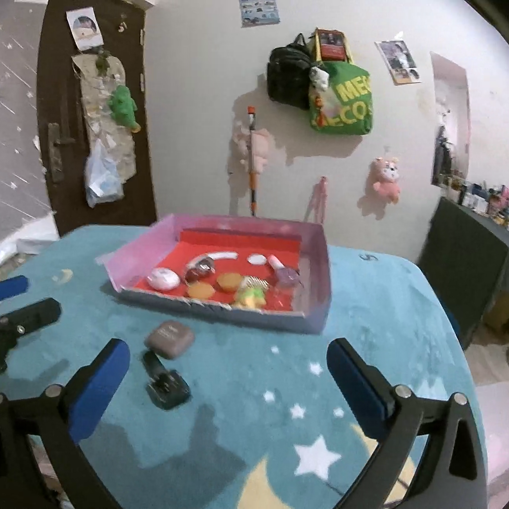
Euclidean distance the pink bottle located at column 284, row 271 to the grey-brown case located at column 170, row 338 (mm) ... 203
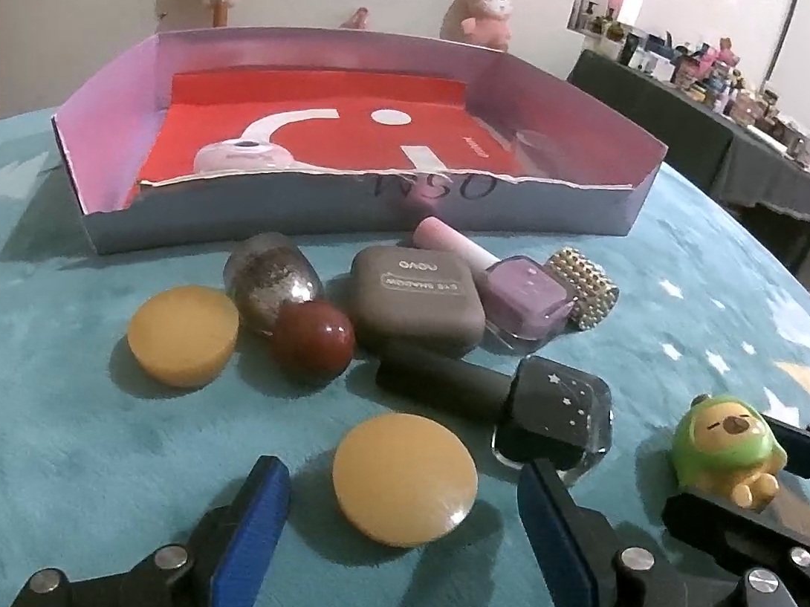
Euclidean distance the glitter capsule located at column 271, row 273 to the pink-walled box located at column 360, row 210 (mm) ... 66
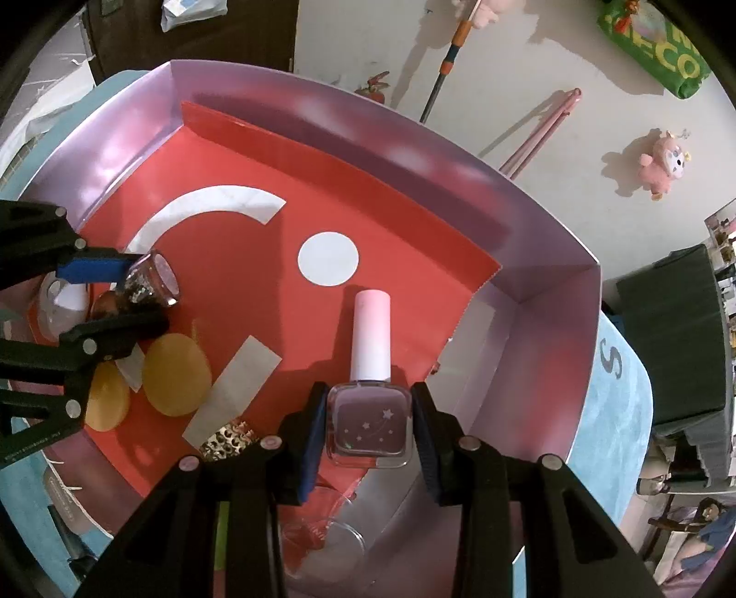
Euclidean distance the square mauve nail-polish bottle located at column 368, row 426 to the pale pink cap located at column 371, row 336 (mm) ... 39
